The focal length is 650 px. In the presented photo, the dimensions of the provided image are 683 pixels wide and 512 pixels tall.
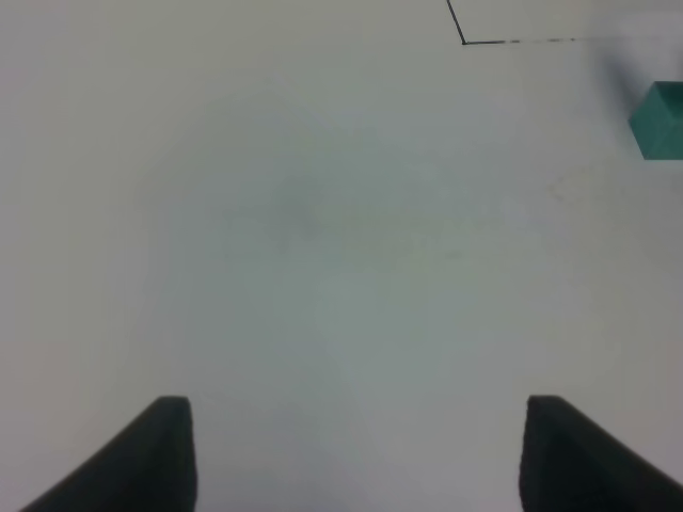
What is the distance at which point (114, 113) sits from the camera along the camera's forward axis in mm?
457

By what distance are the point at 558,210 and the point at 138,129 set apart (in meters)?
0.293

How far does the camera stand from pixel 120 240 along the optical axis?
403 millimetres

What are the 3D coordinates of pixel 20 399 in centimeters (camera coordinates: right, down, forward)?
(-16.9, 7.8, 34.7)

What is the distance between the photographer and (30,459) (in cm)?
33.1

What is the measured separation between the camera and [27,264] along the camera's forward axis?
390 millimetres

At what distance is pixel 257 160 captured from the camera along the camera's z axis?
0.445 m

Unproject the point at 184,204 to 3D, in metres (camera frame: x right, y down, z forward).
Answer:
(-0.101, -0.031, 0.421)

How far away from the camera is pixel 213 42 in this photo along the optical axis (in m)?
0.502

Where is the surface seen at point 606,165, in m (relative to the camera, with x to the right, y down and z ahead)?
(0.190, -0.062, 0.466)

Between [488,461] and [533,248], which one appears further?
[533,248]

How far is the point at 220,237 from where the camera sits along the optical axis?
41.0 cm

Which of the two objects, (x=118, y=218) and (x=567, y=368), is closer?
(x=567, y=368)

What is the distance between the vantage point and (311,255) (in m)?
0.408

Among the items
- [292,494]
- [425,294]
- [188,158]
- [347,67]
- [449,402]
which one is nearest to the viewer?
[292,494]

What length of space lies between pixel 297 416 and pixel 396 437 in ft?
0.180

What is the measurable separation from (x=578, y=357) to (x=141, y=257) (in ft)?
0.882

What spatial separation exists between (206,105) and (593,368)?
1.022ft

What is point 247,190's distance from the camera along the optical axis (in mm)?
431

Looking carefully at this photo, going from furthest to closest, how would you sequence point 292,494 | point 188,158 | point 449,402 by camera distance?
point 188,158
point 449,402
point 292,494

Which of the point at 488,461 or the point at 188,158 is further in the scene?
the point at 188,158

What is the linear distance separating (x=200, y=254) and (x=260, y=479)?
0.464 feet

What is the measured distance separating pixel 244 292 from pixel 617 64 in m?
0.355
